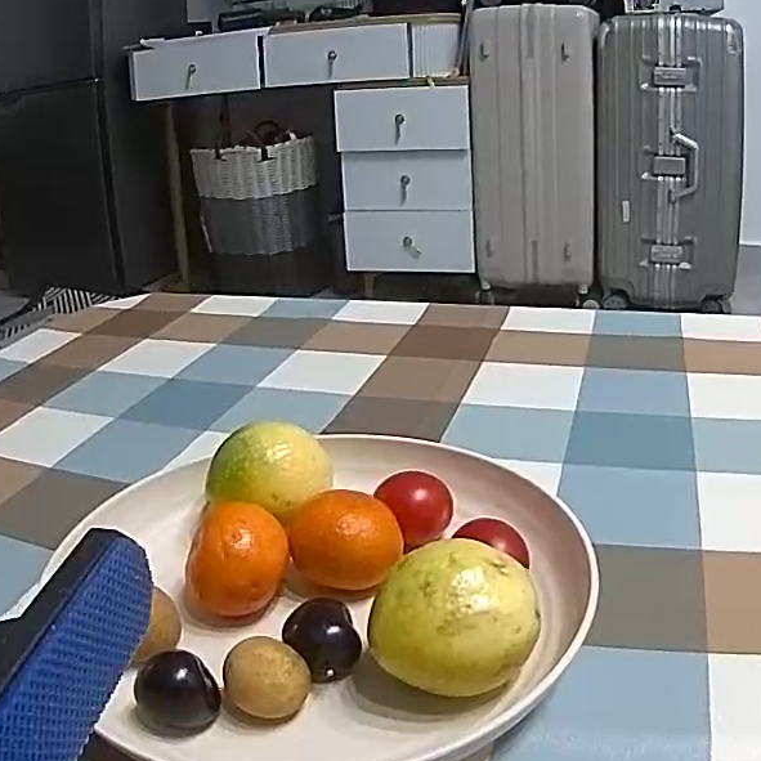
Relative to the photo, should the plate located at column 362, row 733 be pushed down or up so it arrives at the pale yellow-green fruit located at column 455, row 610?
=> Up
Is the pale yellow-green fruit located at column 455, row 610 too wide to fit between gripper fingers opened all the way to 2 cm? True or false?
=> True
